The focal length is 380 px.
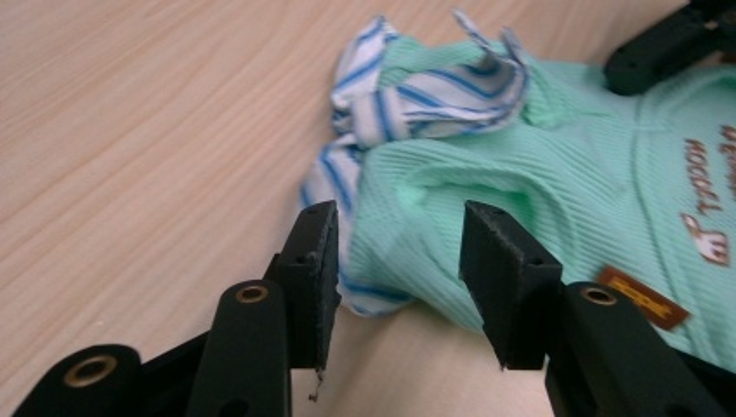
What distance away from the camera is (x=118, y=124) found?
0.580 feet

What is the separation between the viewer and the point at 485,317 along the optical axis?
87 millimetres

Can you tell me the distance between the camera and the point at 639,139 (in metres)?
0.179

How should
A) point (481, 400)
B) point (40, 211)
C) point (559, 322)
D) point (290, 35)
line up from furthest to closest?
1. point (290, 35)
2. point (40, 211)
3. point (481, 400)
4. point (559, 322)

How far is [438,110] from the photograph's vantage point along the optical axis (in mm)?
158

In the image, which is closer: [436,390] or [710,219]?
[436,390]

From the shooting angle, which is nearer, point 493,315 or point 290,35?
point 493,315

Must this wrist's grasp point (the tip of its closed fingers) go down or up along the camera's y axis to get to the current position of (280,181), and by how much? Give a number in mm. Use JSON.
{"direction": "up", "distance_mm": 19}

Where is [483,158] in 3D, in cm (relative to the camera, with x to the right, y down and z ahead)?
(4.7, -2.0, 15.4)

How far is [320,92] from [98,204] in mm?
111

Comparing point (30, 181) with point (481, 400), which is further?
point (30, 181)

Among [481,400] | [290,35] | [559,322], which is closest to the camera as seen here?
[559,322]

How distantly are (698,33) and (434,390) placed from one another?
7.68 inches

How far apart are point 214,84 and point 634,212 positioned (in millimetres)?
207

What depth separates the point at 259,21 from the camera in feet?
0.701

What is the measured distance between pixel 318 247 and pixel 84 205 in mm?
134

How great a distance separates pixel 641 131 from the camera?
182 millimetres

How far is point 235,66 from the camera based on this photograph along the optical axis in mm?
197

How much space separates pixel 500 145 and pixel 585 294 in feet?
0.330

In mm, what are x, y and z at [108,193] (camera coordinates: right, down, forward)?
(-111, -6, 160)

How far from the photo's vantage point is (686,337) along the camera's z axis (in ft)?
0.466

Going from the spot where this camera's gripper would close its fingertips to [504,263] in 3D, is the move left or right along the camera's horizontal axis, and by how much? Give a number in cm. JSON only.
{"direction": "right", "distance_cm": 1.9}

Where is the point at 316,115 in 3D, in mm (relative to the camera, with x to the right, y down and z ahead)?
(-25, -46, 185)

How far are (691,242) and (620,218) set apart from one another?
35 mm

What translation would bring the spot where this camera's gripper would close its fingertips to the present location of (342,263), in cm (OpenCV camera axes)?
(-1.9, 1.3, 2.8)

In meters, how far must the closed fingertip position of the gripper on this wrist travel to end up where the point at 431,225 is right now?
0.033

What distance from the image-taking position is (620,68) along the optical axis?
184 millimetres
